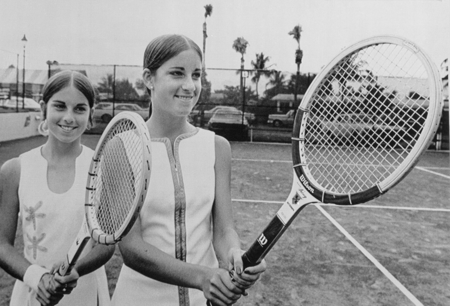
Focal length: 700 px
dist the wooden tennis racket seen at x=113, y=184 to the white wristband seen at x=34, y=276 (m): 0.36
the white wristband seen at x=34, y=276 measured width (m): 0.07
